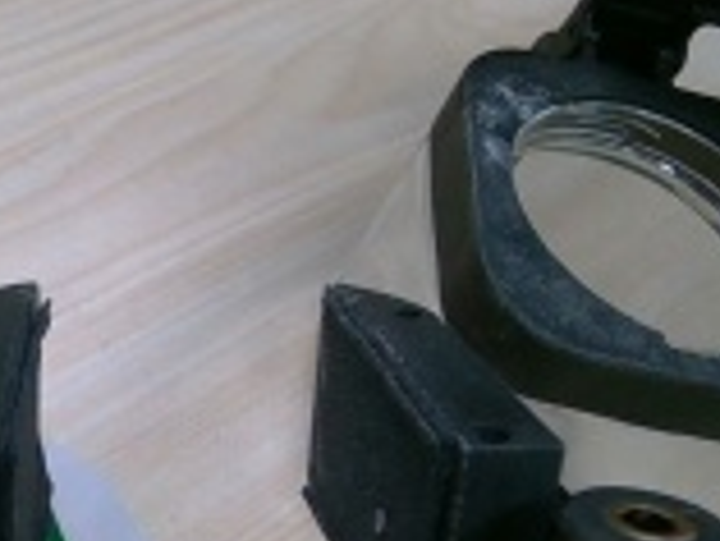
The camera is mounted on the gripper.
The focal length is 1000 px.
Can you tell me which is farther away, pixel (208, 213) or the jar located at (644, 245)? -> pixel (208, 213)
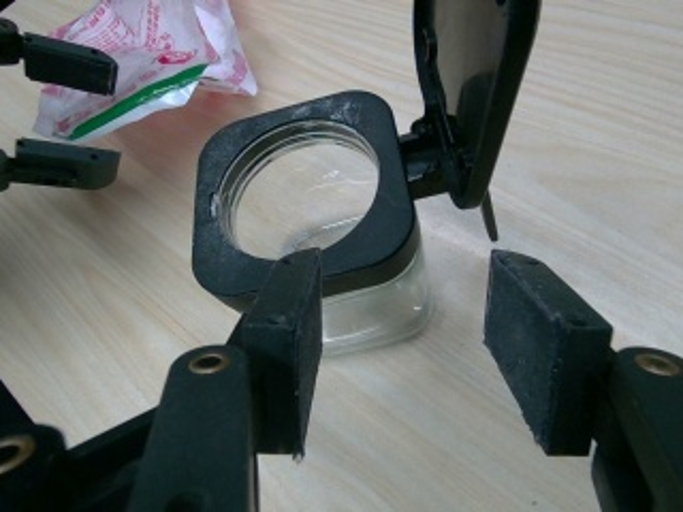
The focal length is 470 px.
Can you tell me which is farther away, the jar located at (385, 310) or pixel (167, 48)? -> pixel (167, 48)
